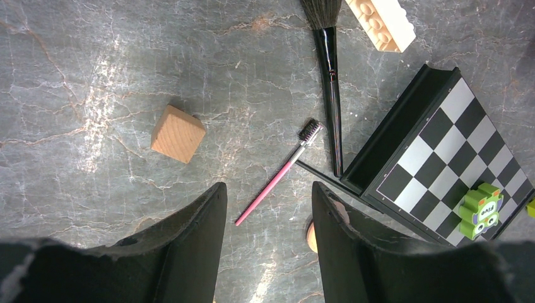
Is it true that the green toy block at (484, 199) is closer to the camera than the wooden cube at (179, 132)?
no
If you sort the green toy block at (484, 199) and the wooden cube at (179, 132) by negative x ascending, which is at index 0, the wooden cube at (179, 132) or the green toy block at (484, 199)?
the green toy block
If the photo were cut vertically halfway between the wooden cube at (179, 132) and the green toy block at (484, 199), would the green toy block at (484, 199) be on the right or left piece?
right
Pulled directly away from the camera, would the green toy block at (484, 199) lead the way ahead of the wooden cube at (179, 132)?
yes
